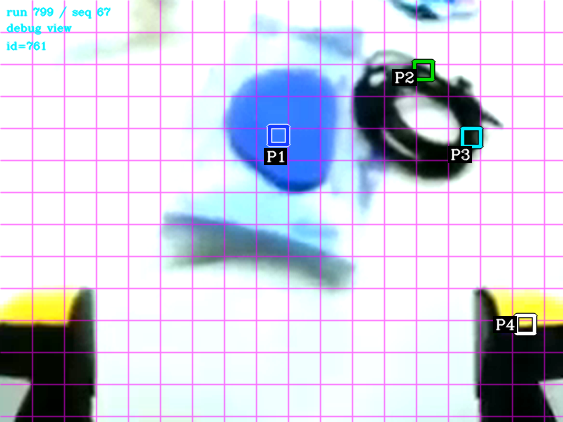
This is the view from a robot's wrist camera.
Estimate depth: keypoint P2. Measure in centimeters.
roughly 31.2 centimeters
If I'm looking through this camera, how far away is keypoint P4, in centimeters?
roughly 9.3 centimeters
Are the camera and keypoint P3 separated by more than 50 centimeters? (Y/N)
N
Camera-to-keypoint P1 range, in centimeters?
roughly 25.8 centimeters
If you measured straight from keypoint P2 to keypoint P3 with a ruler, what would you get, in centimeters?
roughly 7.5 centimeters
